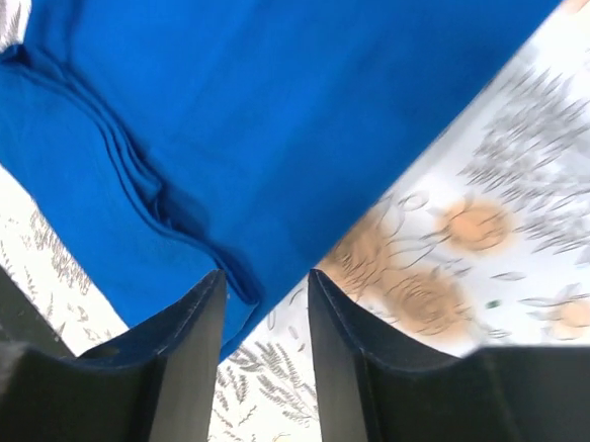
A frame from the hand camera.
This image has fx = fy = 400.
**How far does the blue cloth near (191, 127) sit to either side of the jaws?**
Close to 3.7cm to the left.

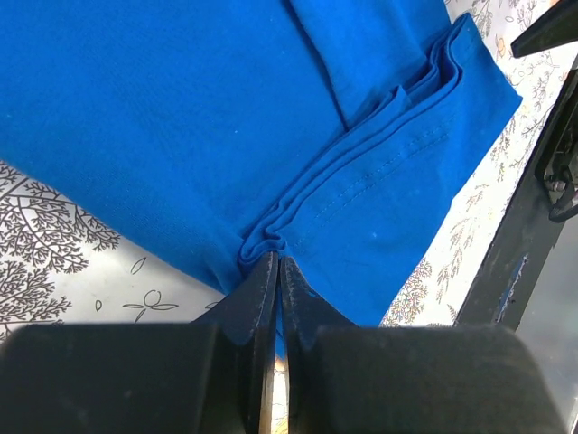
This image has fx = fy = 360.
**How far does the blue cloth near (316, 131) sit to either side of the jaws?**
Close to 1.7cm to the right.

